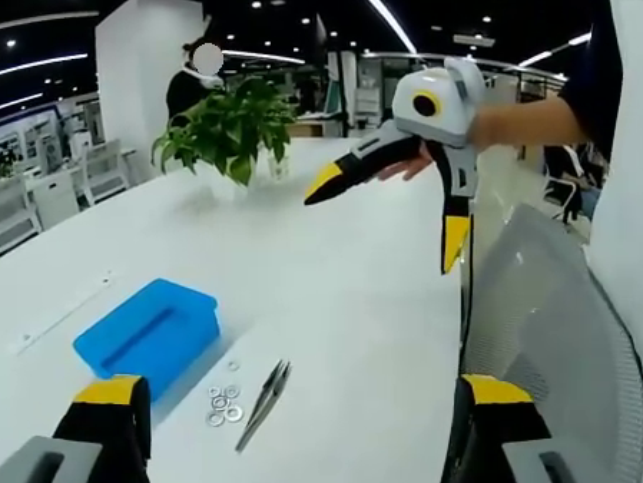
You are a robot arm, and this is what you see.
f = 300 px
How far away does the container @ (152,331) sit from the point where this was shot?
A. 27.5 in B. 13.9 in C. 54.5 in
B.

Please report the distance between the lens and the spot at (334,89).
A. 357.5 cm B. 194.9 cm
B.

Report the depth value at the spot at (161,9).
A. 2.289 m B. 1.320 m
A.

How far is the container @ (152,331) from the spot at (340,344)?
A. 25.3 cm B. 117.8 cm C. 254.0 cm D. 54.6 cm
A.

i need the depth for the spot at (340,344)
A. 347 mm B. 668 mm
A.

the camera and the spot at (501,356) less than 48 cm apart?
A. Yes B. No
A.

